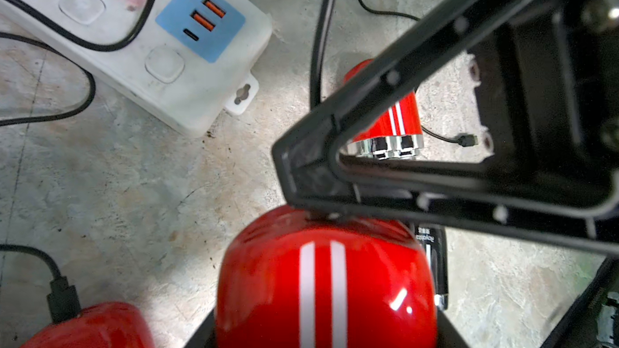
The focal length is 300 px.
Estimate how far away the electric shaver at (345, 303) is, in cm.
6.9
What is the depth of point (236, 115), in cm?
18.8
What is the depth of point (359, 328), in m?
0.064
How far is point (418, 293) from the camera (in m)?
0.067
